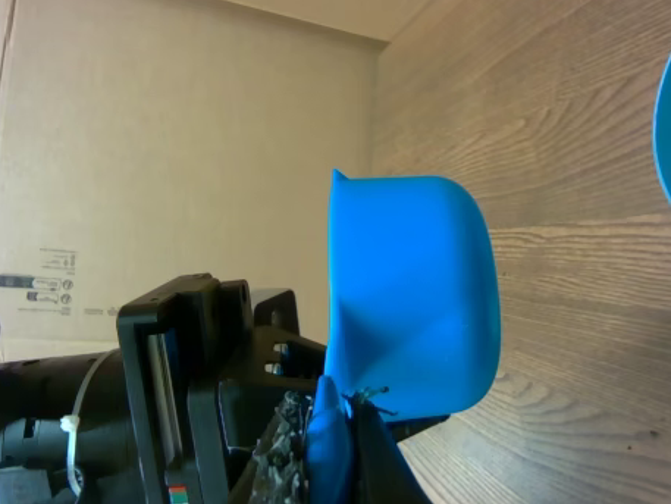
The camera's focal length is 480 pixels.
Relative to the camera, the surface at (439,15) sits at a depth of 72.0 centimeters.
The additional distance from the camera to the surface at (242,422), beyond the surface at (331,388), is 5.7 centimeters.
Of the surface at (357,58) and the surface at (655,388), the more remote from the camera is the surface at (357,58).
The depth of the surface at (661,307) is 35.5 centimeters.
The surface at (499,202) is at a depth of 55.2 centimeters.
The direct distance between the surface at (357,58) and the surface at (242,422) works out to 89.1 centimeters.
